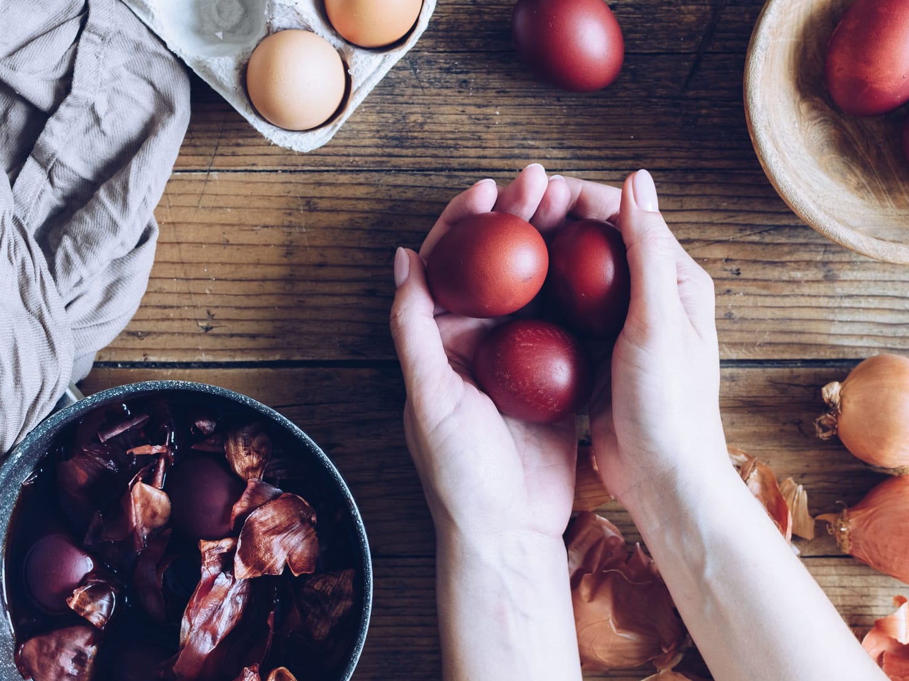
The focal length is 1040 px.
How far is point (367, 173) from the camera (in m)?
0.51
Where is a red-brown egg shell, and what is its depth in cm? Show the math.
Pixel: (487, 266)
Edge pixels: (429, 285), (546, 245)
Size in pixels = √((546 − 429)² + (285 − 245)²) = 124 px
Physical size ≈ 5.2 cm
Depth = focal length × physical size ÷ size in pixels = 1040 × 5.2 ÷ 124 = 43.6 cm
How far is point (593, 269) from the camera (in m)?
0.45
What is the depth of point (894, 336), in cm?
51.9
